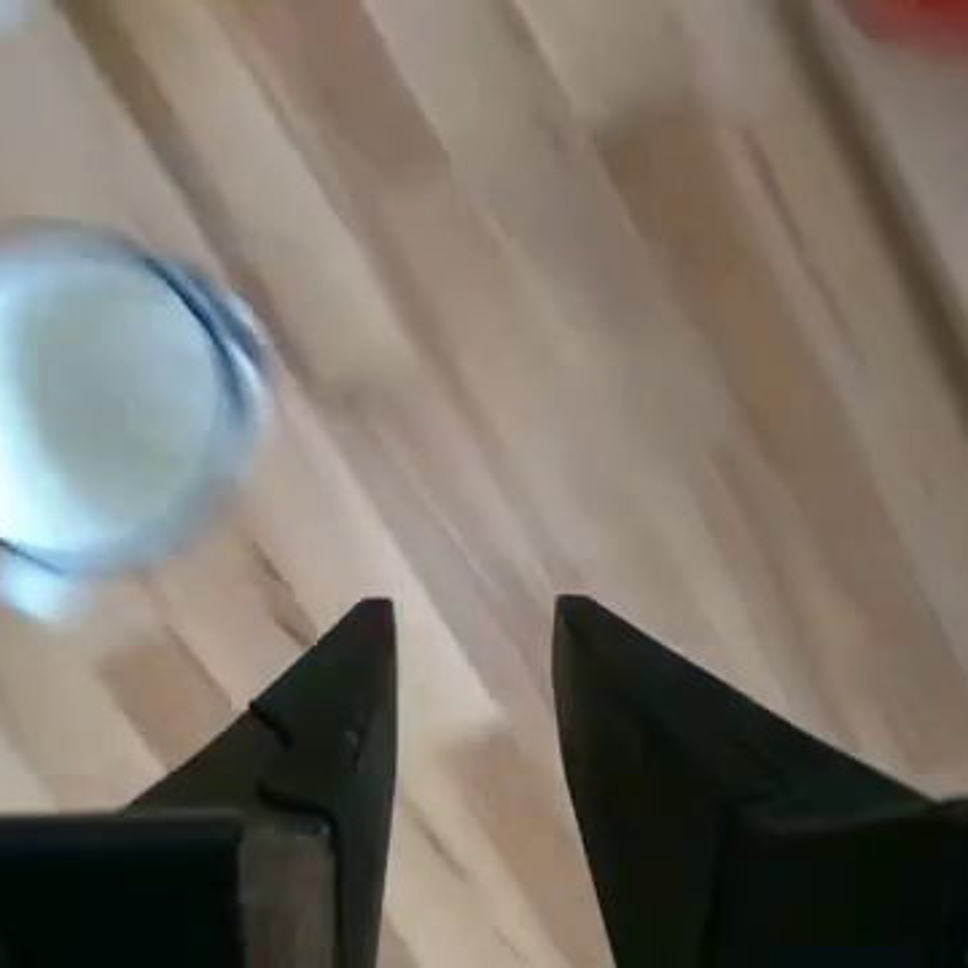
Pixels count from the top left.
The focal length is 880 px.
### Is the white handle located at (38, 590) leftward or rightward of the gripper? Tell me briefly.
The white handle located at (38, 590)? left.

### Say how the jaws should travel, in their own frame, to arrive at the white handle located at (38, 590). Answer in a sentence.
Move 15.3 cm to the left, 10.4 cm down and 21.3 cm forward.

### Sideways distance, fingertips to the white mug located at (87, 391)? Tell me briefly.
Estimate: 8.9 cm to the left.

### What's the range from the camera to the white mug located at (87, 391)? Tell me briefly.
About 21.9 cm from the camera.

